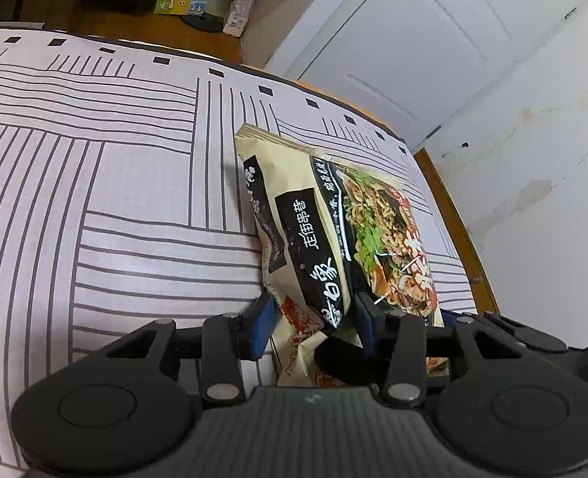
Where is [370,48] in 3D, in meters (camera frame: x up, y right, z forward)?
(0.737, 0.287, 1.010)

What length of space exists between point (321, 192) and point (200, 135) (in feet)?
0.350

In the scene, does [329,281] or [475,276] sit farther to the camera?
[475,276]

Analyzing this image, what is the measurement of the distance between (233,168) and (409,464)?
19.7cm

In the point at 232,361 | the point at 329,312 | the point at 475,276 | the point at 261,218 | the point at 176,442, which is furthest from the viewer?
the point at 475,276

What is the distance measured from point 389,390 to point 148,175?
0.167m

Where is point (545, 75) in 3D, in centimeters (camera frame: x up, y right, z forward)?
(78.5, 120.1, 95.1)

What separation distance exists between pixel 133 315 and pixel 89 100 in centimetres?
15.4

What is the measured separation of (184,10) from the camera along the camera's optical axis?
1.101 metres

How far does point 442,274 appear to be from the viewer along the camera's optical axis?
28.5cm

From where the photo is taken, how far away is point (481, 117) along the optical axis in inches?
50.50

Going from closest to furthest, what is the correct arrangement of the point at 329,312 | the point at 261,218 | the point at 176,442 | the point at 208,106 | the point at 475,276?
the point at 176,442, the point at 329,312, the point at 261,218, the point at 208,106, the point at 475,276

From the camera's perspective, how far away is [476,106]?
1.293 meters

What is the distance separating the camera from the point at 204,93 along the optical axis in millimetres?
232

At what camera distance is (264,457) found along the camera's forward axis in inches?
1.72

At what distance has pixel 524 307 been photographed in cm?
107.0

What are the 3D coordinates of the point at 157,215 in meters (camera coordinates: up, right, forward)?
(0.012, -0.076, 0.158)

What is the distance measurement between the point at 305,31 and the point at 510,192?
1134mm

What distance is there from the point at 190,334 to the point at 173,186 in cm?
10.6

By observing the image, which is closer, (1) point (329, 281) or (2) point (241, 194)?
(1) point (329, 281)

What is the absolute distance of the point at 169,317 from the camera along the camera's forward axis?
0.445ft

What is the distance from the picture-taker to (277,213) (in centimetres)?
15.5

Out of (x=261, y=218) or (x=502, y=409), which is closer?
(x=502, y=409)
